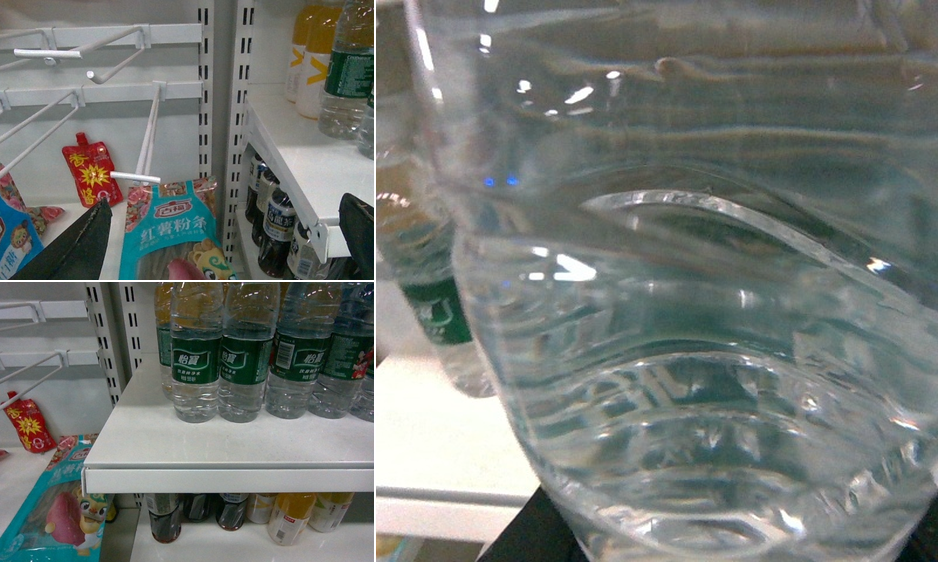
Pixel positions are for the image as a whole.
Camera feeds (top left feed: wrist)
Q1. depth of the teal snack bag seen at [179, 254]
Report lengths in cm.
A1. 44.5 centimetres, roughly.

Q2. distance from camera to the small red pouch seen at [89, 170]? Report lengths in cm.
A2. Around 59.1 centimetres.

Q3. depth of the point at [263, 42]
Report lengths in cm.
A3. Approximately 50.7 centimetres.

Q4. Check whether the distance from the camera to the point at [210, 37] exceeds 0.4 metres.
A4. Yes

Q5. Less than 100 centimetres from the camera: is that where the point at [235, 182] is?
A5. Yes

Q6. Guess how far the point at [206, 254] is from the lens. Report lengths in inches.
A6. Looks like 17.6 inches.

